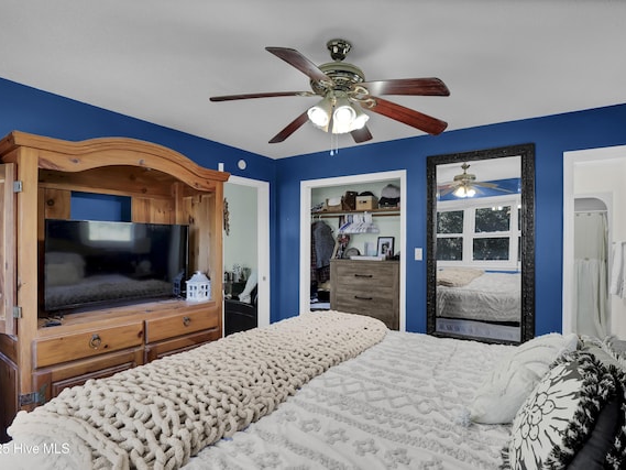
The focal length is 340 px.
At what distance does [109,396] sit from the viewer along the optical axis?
1.19m

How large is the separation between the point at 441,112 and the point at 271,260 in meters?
2.61

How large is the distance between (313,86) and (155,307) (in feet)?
6.50

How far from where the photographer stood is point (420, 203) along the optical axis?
344cm

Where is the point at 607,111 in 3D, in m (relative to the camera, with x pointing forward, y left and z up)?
(2.61, -2.31, 0.96)

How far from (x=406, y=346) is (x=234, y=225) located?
410 centimetres

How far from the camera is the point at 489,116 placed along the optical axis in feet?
9.43

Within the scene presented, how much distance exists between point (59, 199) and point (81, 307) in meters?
0.81

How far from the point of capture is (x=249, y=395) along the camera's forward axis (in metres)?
1.26

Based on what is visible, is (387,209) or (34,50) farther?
(387,209)

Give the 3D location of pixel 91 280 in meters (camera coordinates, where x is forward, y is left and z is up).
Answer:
(2.46, 1.56, -0.32)

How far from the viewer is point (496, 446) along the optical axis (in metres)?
1.04

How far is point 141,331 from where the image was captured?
2.40 meters

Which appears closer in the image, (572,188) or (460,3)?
(460,3)

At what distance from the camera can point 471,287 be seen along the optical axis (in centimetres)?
321

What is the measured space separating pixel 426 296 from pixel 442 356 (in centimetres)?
160

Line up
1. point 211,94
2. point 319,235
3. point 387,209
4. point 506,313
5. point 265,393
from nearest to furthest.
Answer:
point 265,393
point 211,94
point 506,313
point 387,209
point 319,235

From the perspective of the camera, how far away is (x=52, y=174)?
251cm

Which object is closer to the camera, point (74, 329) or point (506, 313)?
point (74, 329)

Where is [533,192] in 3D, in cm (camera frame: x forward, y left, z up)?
(289, -190, 37)

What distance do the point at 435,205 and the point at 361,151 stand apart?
104 centimetres

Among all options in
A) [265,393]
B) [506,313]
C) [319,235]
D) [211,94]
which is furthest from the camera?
[319,235]

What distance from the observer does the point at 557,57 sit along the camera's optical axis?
1918 mm
